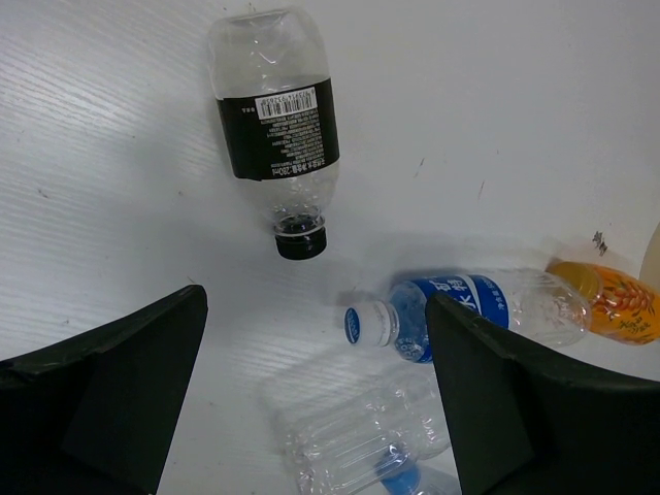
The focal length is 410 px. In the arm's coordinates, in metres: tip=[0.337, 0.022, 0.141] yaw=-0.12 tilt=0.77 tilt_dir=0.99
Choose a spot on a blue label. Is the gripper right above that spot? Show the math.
Blue label: pixel (352, 320)
Going straight down, the gripper lands at: (243, 237)
Offset right in the picture ≈ 0.067 m
Offset up in the picture ≈ -0.056 m
Picture right, in the arm's axes = (cos(yaw), sin(yaw)) = (cos(-0.12), sin(-0.12)) = (0.993, -0.120)
Picture up, in the arm's axes = (-sin(yaw), cos(yaw)) = (0.120, 0.993)
Move = offset right * picture right + offset up * picture up = 0.067 * (0.993, -0.120) + (-0.056) * (0.120, 0.993) = (0.060, -0.064) m
Goal = tip + move = (0.337, 0.022) + (0.060, -0.064) = (0.397, -0.042) m
Distance to move = sqrt(0.060^2 + (-0.064)^2) = 0.088 m
Lined up (within 0.02 m)? 0.088 >= 0.02, so no
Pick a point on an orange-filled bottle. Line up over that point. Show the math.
Orange-filled bottle: pixel (624, 303)
Going straight down, the gripper lands at: (243, 237)
Offset right in the picture ≈ 0.322 m
Offset up in the picture ≈ -0.070 m
Picture right, in the arm's axes = (cos(yaw), sin(yaw)) = (cos(-0.12), sin(-0.12)) = (0.993, -0.120)
Picture up, in the arm's axes = (-sin(yaw), cos(yaw)) = (0.120, 0.993)
Move = offset right * picture right + offset up * picture up = 0.322 * (0.993, -0.120) + (-0.070) * (0.120, 0.993) = (0.311, -0.108) m
Goal = tip + move = (0.337, 0.022) + (0.311, -0.108) = (0.648, -0.086) m
Distance to move = sqrt(0.311^2 + (-0.108)^2) = 0.329 m
Lined up before the move (within 0.02 m)? 0.329 >= 0.02, so no
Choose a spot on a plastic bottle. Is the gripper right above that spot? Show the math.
Plastic bottle: pixel (342, 449)
Going straight down, the gripper lands at: (243, 237)
Offset right in the picture ≈ 0.078 m
Offset up in the picture ≈ -0.187 m
Picture right, in the arm's axes = (cos(yaw), sin(yaw)) = (cos(-0.12), sin(-0.12)) = (0.993, -0.120)
Picture up, in the arm's axes = (-sin(yaw), cos(yaw)) = (0.120, 0.993)
Move = offset right * picture right + offset up * picture up = 0.078 * (0.993, -0.120) + (-0.187) * (0.120, 0.993) = (0.055, -0.195) m
Goal = tip + move = (0.337, 0.022) + (0.055, -0.195) = (0.392, -0.173) m
Distance to move = sqrt(0.055^2 + (-0.195)^2) = 0.203 m
Lined up (within 0.02 m)? 0.203 >= 0.02, so no
